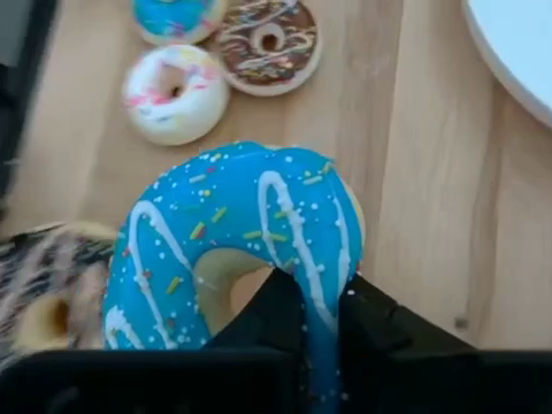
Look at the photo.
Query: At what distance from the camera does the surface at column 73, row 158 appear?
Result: 18.3 centimeters
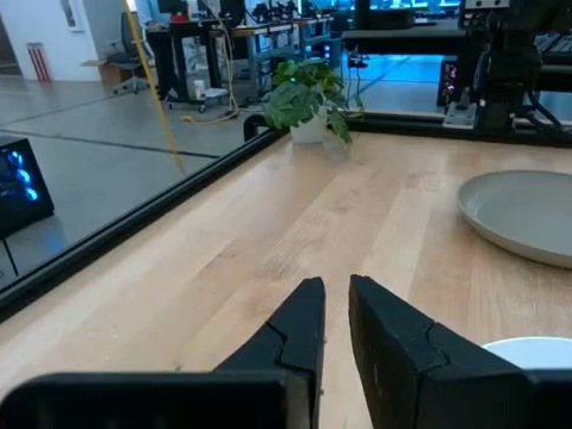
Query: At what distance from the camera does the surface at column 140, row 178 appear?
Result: 254.7 centimeters
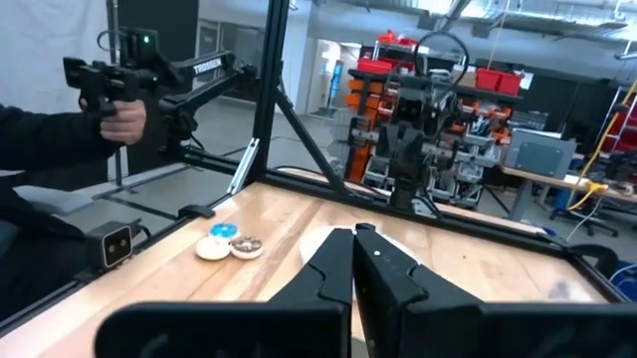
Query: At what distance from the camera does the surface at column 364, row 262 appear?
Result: 8.4 centimeters
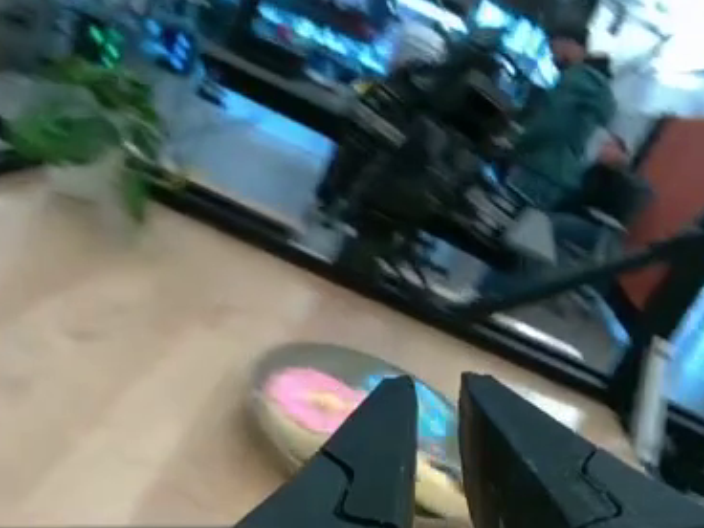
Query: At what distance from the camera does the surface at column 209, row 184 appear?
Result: 79.9 centimeters
